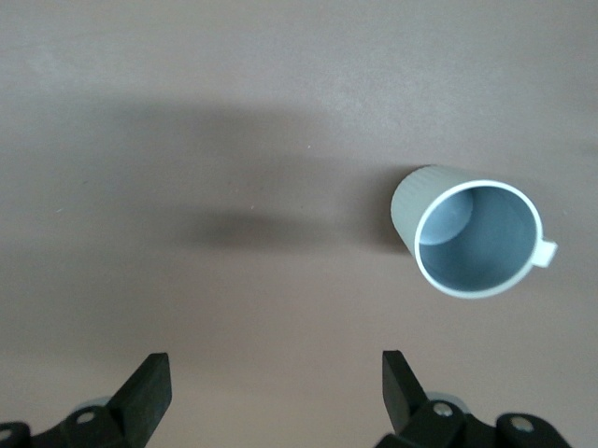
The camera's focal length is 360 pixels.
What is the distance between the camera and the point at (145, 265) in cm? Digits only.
35.3
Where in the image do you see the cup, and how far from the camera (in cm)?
(472, 234), 30.9 centimetres
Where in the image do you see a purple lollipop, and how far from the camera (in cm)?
no purple lollipop visible
